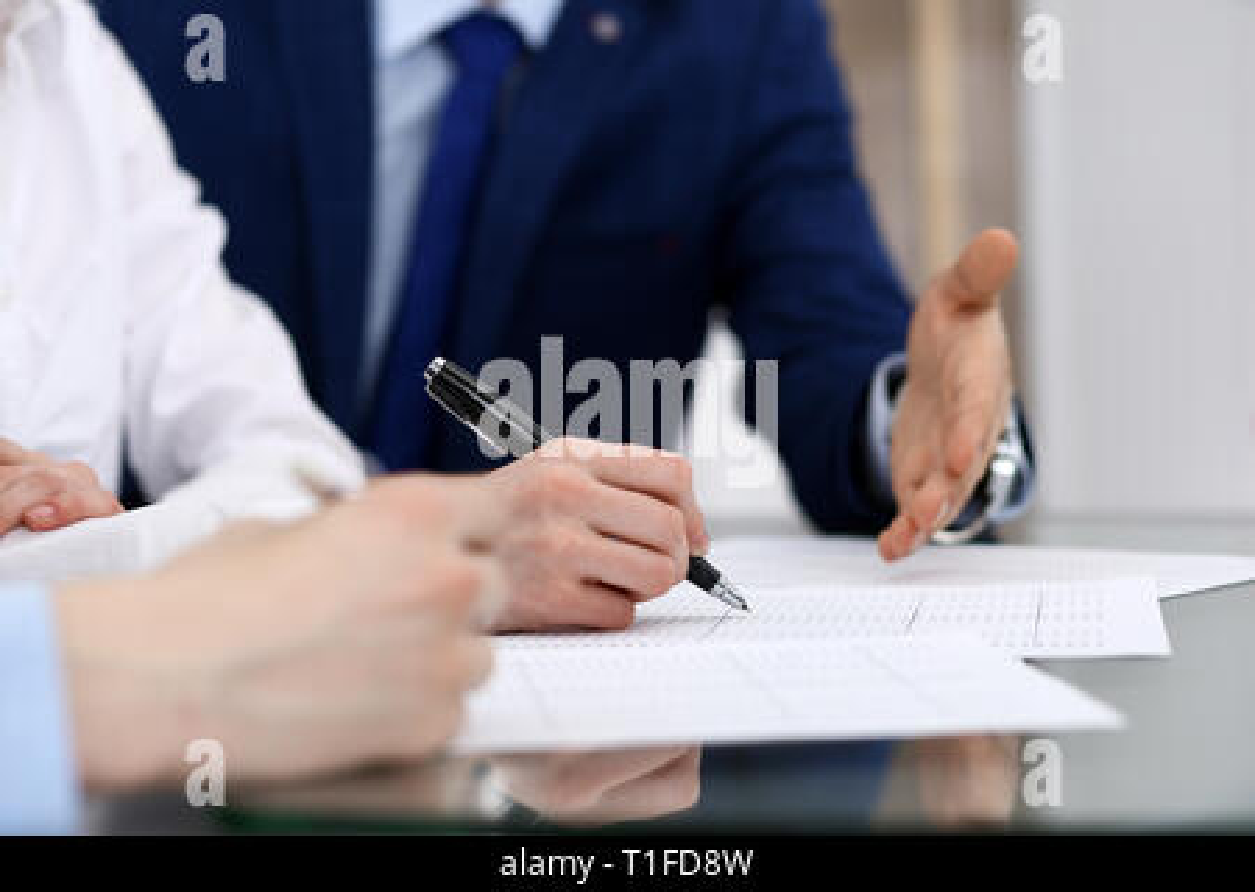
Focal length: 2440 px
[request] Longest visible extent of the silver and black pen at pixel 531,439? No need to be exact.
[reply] 15 cm.
